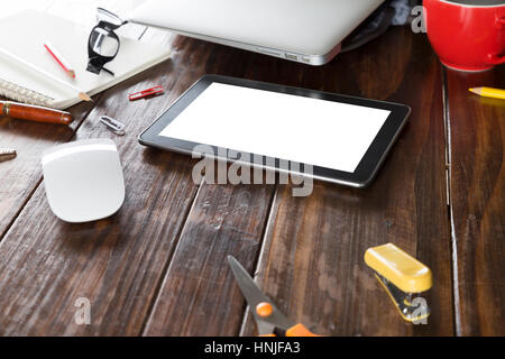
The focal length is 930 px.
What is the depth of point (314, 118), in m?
0.766
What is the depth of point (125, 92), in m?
0.860
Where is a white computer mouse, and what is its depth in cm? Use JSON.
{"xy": [83, 180], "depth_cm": 69.5}
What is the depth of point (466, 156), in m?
0.733
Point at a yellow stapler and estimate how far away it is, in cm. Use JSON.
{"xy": [401, 279], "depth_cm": 60.6}
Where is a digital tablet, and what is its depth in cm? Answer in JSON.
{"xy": [281, 129], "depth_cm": 75.6}
